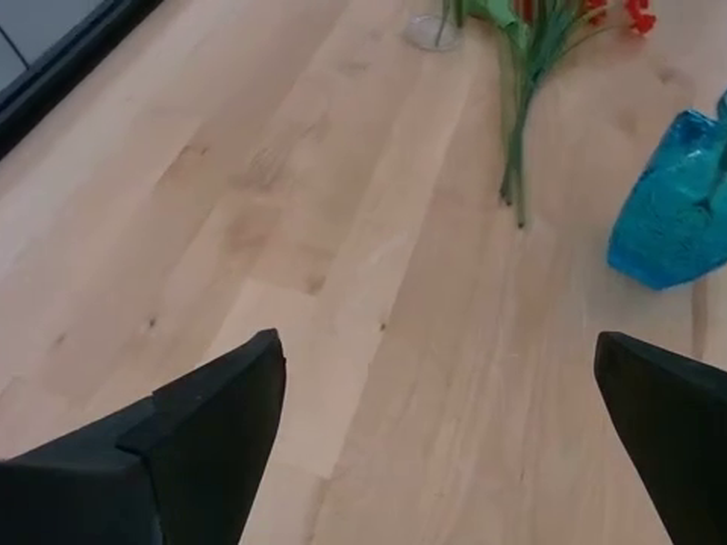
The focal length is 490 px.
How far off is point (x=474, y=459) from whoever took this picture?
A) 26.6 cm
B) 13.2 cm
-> A) 26.6 cm
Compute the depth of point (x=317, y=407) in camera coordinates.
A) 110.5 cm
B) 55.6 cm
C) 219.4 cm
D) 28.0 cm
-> D) 28.0 cm
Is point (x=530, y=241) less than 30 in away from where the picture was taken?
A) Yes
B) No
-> A) Yes
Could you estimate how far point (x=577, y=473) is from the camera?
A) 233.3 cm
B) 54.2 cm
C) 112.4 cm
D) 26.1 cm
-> D) 26.1 cm
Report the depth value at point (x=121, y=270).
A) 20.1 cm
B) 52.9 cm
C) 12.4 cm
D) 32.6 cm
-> D) 32.6 cm
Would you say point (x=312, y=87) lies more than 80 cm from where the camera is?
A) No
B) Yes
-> A) No
